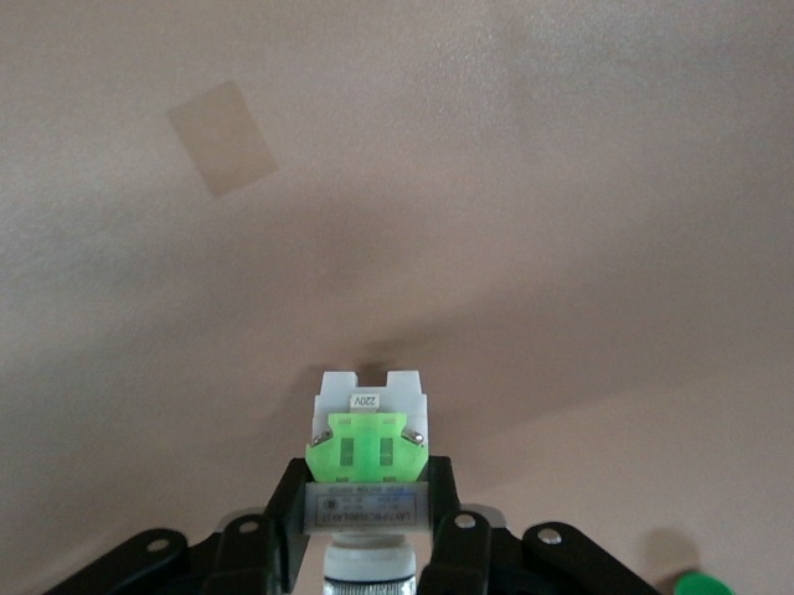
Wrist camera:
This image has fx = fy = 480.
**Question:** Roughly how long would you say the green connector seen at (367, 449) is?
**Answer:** 3.6 cm

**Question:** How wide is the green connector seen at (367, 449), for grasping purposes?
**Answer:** 2.1 cm

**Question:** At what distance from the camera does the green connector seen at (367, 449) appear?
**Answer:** 14.6 cm

